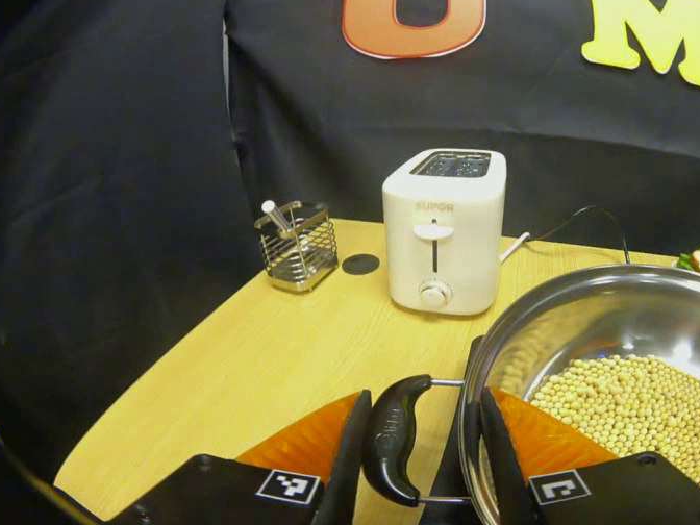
camera-to-white toaster at <443, 229> distance (meters):
0.30
the spot at <266, 472> observed depth (meters):
0.07
the black side handle at <393, 438> distance from viewpoint (meters):
0.11
depth of the wooden table at <240, 375> (meters):
0.31
the spot at <535, 479> camera depth (meters):
0.06
viewer distance to the spot at <381, 374> (meters):
0.29
distance from the spot at <535, 479> to the steel pot at <656, 333> (meters):
0.23
true distance the white toaster at <443, 229> to the wooden table at <240, 375> (meters):
0.26
